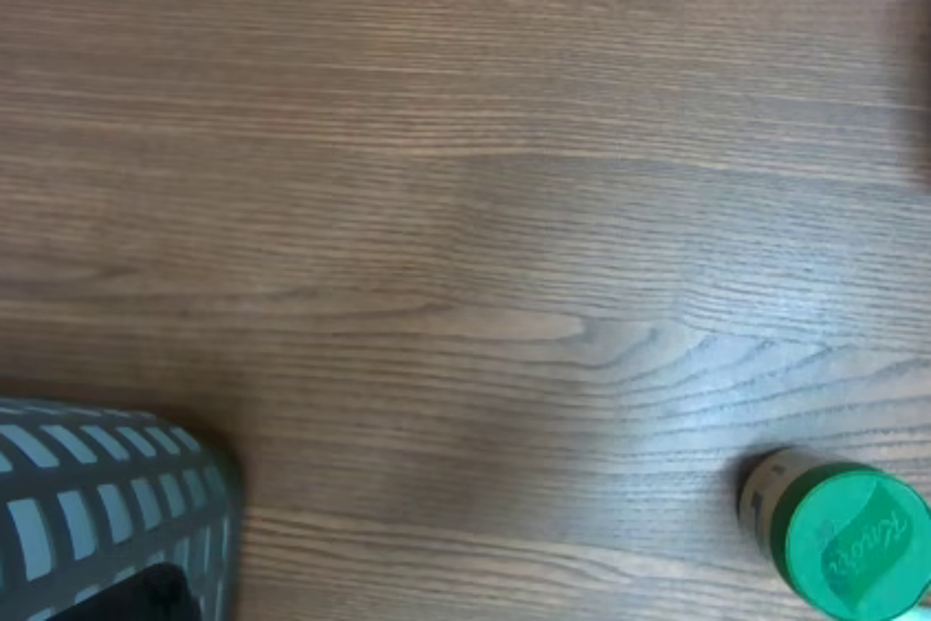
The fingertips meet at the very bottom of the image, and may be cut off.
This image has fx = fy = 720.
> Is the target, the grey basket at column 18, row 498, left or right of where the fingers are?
Left
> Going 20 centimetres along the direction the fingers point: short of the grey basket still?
Nope
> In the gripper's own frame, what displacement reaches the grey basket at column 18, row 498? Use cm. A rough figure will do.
Left: 15 centimetres, down: 5 centimetres and forward: 9 centimetres
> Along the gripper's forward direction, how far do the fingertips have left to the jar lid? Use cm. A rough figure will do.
Roughly 16 centimetres
